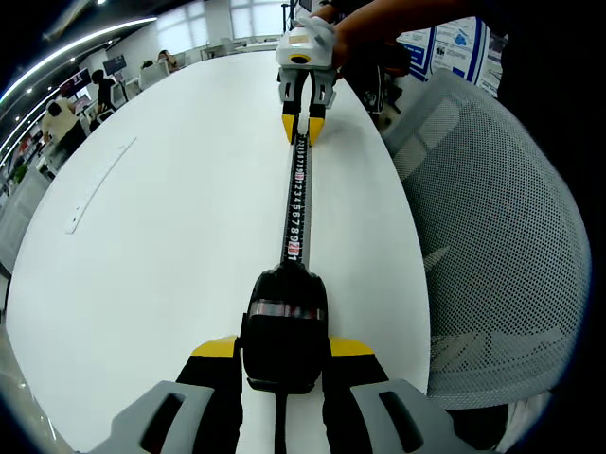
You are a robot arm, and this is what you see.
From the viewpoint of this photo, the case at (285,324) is 9.6 centimeters away.
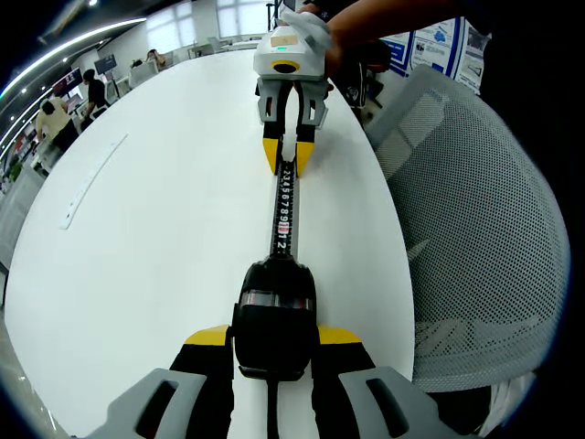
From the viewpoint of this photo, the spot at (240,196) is 23.4 centimeters away.
